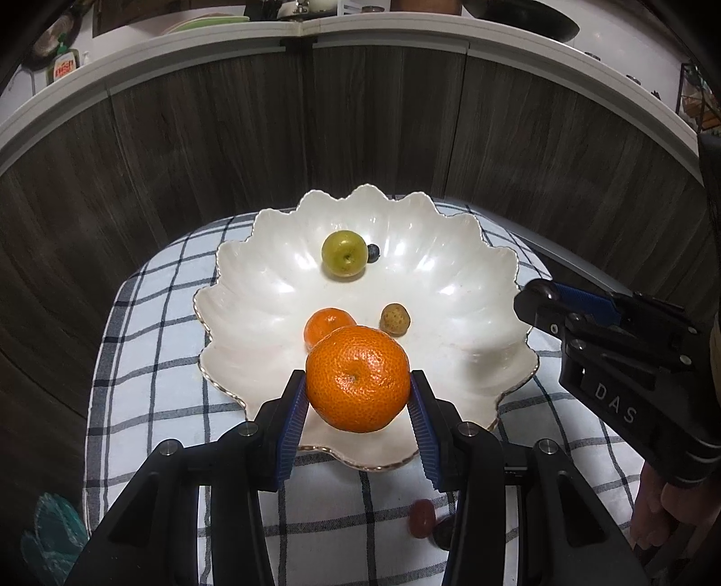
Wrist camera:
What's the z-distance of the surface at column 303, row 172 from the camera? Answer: ~69.6 cm
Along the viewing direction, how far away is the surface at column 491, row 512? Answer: ~4.2 cm
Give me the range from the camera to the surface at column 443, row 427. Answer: ~7.6 cm
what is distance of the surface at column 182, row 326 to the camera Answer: ~25.3 cm
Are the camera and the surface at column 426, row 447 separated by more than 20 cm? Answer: no
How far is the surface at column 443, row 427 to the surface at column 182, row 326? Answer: ~27.7 cm
